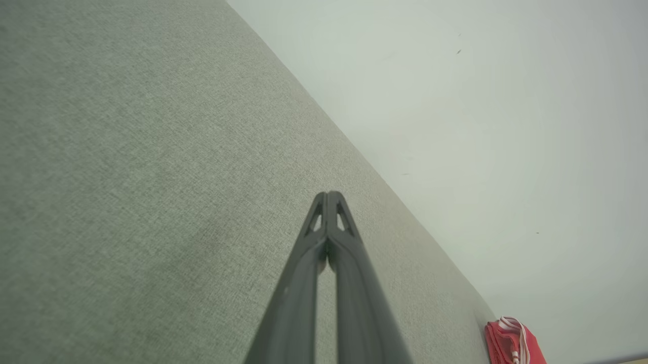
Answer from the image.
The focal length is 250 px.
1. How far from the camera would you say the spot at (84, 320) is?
10.5 cm.
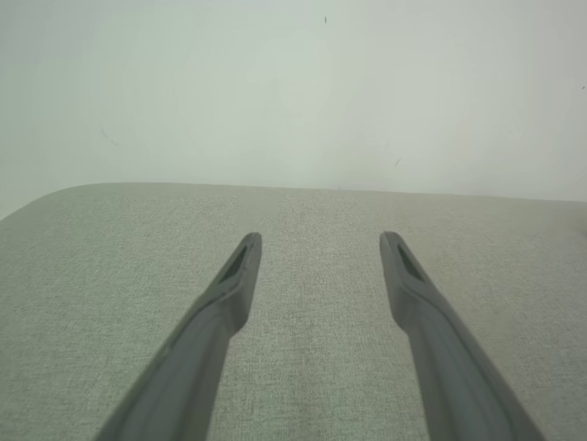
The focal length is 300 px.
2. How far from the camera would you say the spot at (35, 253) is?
29.9 cm.
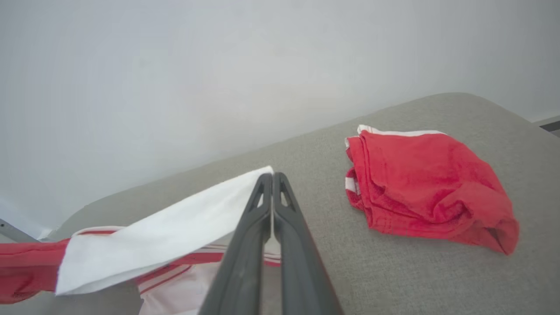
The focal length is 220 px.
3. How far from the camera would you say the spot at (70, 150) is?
66.5 cm.
